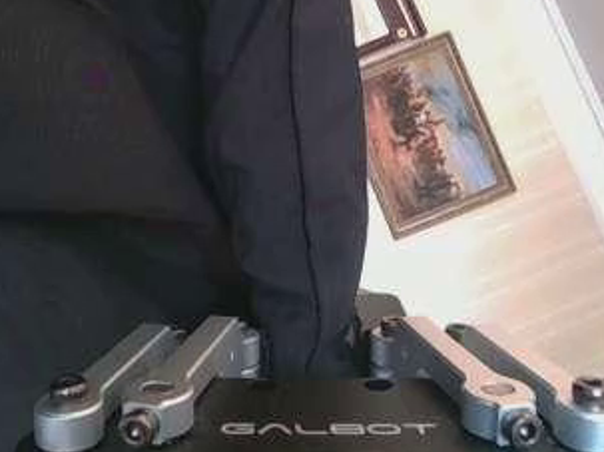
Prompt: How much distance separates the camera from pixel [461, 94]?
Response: approximately 3.69 m

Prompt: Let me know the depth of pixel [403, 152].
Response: approximately 3.70 m

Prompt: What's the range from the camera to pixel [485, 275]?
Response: approximately 3.76 m

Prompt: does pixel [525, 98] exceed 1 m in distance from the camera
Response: yes

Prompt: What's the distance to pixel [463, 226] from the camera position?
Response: approximately 3.74 m

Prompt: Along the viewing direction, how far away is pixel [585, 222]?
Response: approximately 3.76 m

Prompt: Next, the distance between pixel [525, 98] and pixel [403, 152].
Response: approximately 0.64 m

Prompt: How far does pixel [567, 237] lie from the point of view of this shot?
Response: approximately 3.76 m

